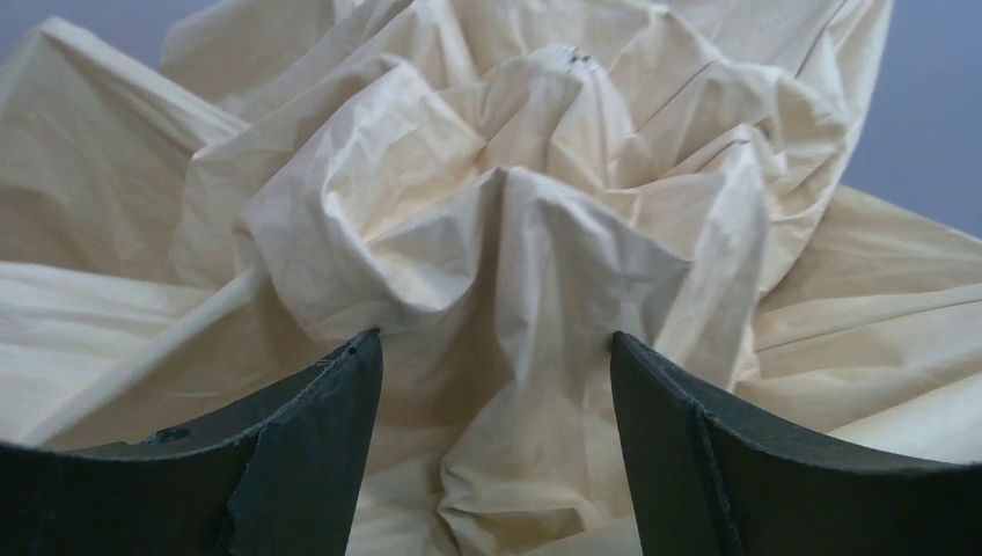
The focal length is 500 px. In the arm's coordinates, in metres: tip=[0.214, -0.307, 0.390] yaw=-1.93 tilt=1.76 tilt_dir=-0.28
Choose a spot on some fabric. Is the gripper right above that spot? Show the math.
Fabric: pixel (506, 178)
Spot straight below the gripper: (495, 341)
Error right in the image ≈ -0.014 m (measured parallel to the ground, though from here the point appears right of the landing spot)
Error up in the image ≈ 0.016 m
Image right, in the arm's axes = (cos(yaw), sin(yaw)) = (cos(-1.93), sin(-1.93)) = (-0.352, -0.936)
Image up, in the arm's axes = (-sin(yaw), cos(yaw)) = (0.936, -0.352)
Move = error right · image right + error up · image up = -0.014 · (-0.352, -0.936) + 0.016 · (0.936, -0.352) = (0.020, 0.007) m
Goal = tip + move = (0.214, -0.307) + (0.020, 0.007) = (0.234, -0.300) m
Distance to move = √(0.020² + 0.007²) = 0.021 m
Lined up (within 0.02 m)? 0.021 ≥ 0.02, so no
